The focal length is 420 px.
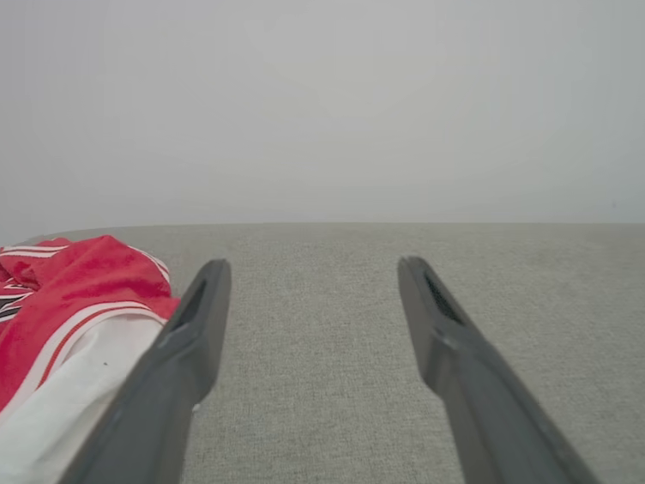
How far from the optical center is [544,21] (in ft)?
1.802

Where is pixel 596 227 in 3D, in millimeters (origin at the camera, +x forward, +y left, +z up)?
(449, -291, 15)

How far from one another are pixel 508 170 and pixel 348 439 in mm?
549

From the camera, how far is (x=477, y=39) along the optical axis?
21.64 inches

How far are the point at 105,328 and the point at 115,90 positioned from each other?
16.29 inches

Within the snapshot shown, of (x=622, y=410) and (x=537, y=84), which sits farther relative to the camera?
(x=537, y=84)

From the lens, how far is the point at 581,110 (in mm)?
627

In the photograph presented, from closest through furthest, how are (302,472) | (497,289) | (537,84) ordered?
(302,472)
(497,289)
(537,84)

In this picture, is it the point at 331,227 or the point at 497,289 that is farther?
the point at 331,227

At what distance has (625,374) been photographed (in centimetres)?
28.3

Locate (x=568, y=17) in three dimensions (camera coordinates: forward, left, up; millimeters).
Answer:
(550, -336, 306)

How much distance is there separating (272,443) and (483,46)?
1.799 ft

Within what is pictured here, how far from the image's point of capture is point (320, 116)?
57.9cm

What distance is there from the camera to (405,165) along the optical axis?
63.6 centimetres

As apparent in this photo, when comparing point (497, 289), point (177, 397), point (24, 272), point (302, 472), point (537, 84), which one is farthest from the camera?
point (537, 84)

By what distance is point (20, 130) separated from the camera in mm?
538

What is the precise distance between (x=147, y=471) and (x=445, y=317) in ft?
0.182

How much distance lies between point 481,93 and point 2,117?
2.143ft

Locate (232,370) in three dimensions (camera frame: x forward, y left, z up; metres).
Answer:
(0.292, 0.061, -0.086)

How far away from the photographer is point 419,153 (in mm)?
629

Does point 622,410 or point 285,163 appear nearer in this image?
point 622,410

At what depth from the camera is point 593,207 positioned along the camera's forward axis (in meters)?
0.727

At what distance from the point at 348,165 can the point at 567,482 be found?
588mm
